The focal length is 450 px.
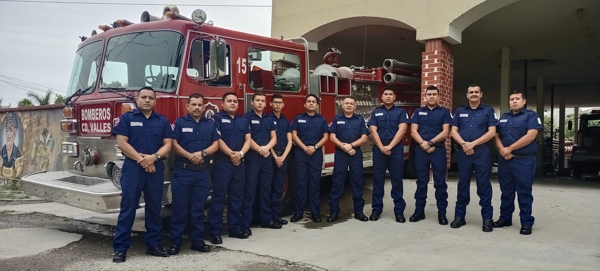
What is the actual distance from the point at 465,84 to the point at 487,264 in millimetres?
15411

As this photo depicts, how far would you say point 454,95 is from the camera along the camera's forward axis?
2039 centimetres

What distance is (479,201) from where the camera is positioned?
5.90 metres

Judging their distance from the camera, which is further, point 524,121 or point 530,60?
point 530,60

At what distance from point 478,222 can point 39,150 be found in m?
9.88

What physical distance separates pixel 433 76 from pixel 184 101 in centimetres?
475

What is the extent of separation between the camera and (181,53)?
5066 millimetres

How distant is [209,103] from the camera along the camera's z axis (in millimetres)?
5262

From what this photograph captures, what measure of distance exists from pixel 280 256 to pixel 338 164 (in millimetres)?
1975

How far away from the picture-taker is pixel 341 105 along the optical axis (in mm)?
7184

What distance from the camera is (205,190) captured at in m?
4.71

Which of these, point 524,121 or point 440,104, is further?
point 440,104

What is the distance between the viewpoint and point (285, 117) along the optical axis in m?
6.07

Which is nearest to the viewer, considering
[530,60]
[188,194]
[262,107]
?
[188,194]

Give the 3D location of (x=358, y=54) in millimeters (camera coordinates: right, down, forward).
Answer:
(1662, -2296, 12828)

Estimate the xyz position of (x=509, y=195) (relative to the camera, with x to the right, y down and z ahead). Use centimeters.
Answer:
(251, 72, 544)

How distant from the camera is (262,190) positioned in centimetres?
562

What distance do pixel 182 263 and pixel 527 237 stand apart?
372 cm

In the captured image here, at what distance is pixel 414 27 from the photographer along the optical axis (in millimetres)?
8219

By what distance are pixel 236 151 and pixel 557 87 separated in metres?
17.9

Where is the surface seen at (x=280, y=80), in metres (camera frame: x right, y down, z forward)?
(-0.27, -0.76, 6.21)

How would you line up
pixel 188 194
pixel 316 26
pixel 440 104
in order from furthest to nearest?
pixel 316 26
pixel 440 104
pixel 188 194

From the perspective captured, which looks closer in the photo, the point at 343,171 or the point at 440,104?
the point at 343,171
